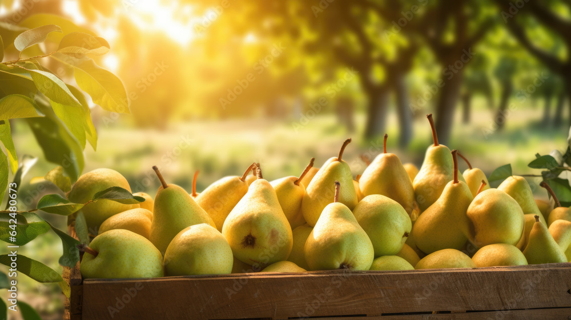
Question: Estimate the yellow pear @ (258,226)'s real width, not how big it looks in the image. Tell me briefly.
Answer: The yellow pear @ (258,226) has a width of 0.072 m.

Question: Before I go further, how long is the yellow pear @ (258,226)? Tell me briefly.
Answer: The actual length of the yellow pear @ (258,226) is close to 0.106 m.

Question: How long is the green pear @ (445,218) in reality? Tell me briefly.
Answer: At full length, the green pear @ (445,218) measures close to 0.122 m.

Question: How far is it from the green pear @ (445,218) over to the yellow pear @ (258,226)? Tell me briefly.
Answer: The yellow pear @ (258,226) lies at a distance from the green pear @ (445,218) of about 0.219 m.

